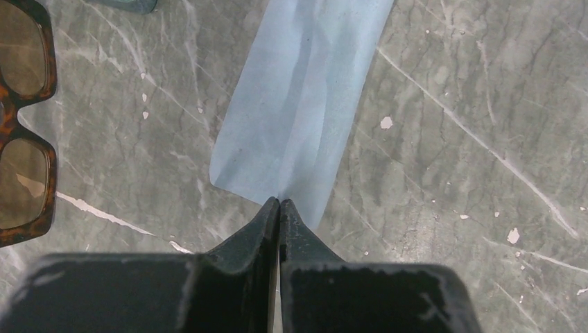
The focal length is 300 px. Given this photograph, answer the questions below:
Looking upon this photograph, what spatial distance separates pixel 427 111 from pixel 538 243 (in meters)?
0.10

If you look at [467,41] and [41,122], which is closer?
[467,41]

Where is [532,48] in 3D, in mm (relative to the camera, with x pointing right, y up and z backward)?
(130, 65, -161)

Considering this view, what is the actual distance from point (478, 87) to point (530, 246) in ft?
0.31

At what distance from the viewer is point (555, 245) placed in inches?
6.46

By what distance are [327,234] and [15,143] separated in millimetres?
182

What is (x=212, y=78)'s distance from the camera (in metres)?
0.18

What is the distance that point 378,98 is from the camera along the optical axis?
0.559 feet

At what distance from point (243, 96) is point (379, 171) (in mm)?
91

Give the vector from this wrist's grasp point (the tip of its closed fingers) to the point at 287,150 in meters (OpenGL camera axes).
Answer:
(0.003, 0.028, -0.027)

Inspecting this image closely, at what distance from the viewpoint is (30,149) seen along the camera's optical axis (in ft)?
0.57

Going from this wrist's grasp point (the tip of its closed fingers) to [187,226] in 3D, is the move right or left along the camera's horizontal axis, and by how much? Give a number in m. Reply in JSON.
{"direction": "left", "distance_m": 0.059}

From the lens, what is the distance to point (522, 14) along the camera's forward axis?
6.33 inches

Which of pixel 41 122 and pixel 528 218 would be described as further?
pixel 41 122

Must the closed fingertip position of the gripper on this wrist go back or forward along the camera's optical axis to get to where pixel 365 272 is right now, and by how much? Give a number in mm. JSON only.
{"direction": "back", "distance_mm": 116}

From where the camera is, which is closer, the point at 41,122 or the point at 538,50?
the point at 538,50

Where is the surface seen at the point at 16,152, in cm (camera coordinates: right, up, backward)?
(-15.5, 0.9, -16.6)

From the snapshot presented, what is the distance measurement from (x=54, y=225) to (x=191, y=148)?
0.354 feet

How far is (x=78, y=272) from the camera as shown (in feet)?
0.11

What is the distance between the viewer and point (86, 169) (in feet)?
0.62

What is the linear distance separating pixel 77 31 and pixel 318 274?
0.23 meters

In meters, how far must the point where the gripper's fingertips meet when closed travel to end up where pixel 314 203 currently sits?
0.03

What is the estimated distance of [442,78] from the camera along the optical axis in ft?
0.55

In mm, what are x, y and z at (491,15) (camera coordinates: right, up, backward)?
(109, 84, -162)

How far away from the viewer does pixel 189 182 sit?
0.18 metres
